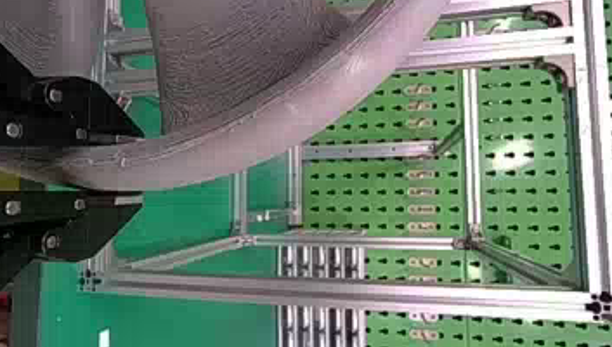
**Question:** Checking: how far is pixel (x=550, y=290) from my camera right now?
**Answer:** 268 millimeters, roughly.

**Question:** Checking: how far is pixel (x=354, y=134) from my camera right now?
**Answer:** 1147 millimeters, roughly.

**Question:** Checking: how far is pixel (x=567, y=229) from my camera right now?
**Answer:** 1017 millimeters, roughly.

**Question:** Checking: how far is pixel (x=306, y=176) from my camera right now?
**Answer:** 1168 millimeters, roughly.

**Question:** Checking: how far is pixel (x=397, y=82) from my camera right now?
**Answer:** 1133 millimeters, roughly.

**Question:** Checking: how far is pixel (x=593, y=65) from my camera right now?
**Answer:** 271 millimeters, roughly.

